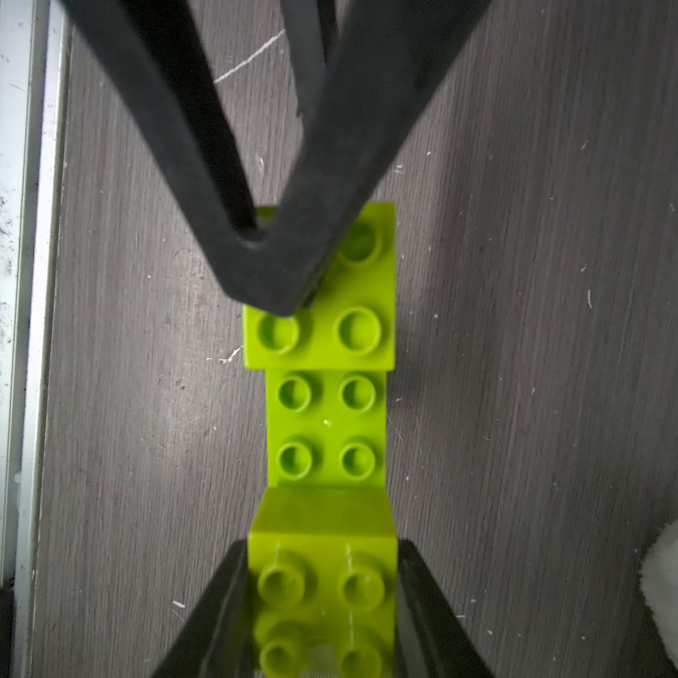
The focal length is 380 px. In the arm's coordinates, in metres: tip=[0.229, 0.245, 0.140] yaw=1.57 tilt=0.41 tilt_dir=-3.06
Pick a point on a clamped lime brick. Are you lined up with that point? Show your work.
Clamped lime brick: at (324, 587)
Going straight down, the gripper lands at: (339, 420)
Offset right in the image ≈ -0.001 m
Offset up in the image ≈ 0.004 m
Image right, in the arm's axes = (cos(yaw), sin(yaw)) = (cos(1.57), sin(1.57)) = (0.001, 1.000)
Image up, in the arm's axes = (-sin(yaw), cos(yaw)) = (-1.000, 0.001)
Move = offset right × image right + offset up × image up = -0.001 × (0.001, 1.000) + 0.004 × (-1.000, 0.001) = (-0.004, -0.001) m
New position = tip + move = (0.229, 0.245) + (-0.004, -0.001) = (0.225, 0.244) m
Distance to move = √((-0.004)² + (-0.001)²) = 0.004 m
Lined up (within 0.02 m)? 0.004 < 0.02, so yes
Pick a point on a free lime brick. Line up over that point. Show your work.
Free lime brick: at (368, 329)
Going straight down, the gripper lands at: (339, 420)
Offset right in the image ≈ 0.007 m
Offset up in the image ≈ 0.053 m
Image right, in the arm's axes = (cos(yaw), sin(yaw)) = (cos(1.57), sin(1.57)) = (0.001, 1.000)
Image up, in the arm's axes = (-sin(yaw), cos(yaw)) = (-1.000, 0.001)
Move = offset right × image right + offset up × image up = 0.007 × (0.001, 1.000) + 0.053 × (-1.000, 0.001) = (-0.053, 0.007) m
New position = tip + move = (0.229, 0.245) + (-0.053, 0.007) = (0.176, 0.252) m
Distance to move = √((-0.053)² + 0.007²) = 0.053 m
Lined up before moving (within 0.02 m)? 0.053 ≥ 0.02, so no
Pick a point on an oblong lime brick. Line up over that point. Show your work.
Oblong lime brick: at (326, 425)
Going straight down, the gripper lands at: (339, 420)
Offset right in the image ≈ -0.002 m
Offset up in the image ≈ 0.031 m
Image right, in the arm's axes = (cos(yaw), sin(yaw)) = (cos(1.57), sin(1.57)) = (0.001, 1.000)
Image up, in the arm's axes = (-sin(yaw), cos(yaw)) = (-1.000, 0.001)
Move = offset right × image right + offset up × image up = -0.002 × (0.001, 1.000) + 0.031 × (-1.000, 0.001) = (-0.031, -0.002) m
New position = tip + move = (0.229, 0.245) + (-0.031, -0.002) = (0.198, 0.243) m
Distance to move = √((-0.031)² + (-0.002)²) = 0.031 m
Lined up before moving (within 0.02 m)? 0.031 ≥ 0.02, so no
